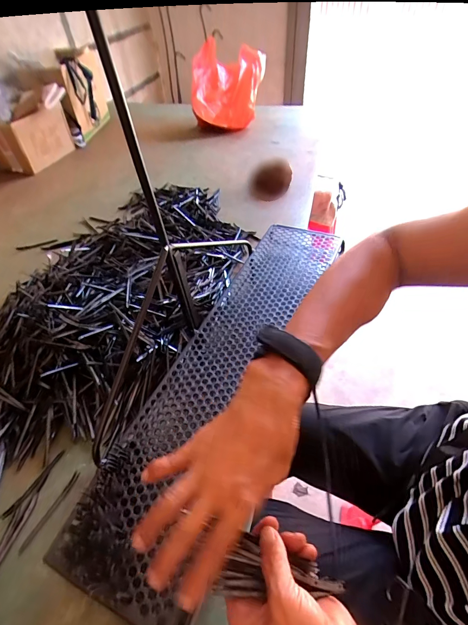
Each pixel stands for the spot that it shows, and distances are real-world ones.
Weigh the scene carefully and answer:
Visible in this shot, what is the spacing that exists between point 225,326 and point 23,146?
0.902 metres

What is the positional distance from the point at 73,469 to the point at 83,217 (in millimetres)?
611

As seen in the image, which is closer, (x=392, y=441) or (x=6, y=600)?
(x=6, y=600)

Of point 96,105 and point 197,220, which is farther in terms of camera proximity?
point 96,105

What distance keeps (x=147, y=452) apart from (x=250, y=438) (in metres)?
0.178

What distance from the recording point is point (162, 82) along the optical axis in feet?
5.077

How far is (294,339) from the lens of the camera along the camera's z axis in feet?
0.944

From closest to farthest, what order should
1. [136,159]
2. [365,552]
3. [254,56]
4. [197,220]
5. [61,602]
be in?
[136,159] < [61,602] < [365,552] < [197,220] < [254,56]

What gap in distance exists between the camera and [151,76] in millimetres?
1640

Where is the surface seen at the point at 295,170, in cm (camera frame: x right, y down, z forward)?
(15.2, -35.2, 84.9)

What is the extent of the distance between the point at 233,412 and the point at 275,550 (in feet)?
0.355

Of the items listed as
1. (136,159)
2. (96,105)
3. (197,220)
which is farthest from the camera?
(96,105)

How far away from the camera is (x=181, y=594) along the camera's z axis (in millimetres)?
240

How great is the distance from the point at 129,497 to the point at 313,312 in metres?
0.266

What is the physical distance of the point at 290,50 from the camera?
3.461ft

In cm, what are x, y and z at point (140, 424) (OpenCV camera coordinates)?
(-10.9, 13.2, 40.1)

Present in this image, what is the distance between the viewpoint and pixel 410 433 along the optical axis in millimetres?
485

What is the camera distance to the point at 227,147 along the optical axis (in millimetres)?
1039

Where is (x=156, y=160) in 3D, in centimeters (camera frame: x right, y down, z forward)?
(-23.3, -45.8, 102.5)

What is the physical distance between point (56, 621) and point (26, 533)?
0.101 meters

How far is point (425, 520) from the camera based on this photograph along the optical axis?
1.206 feet

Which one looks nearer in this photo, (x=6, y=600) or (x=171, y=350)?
(x=6, y=600)

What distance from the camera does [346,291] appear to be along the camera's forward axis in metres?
0.313
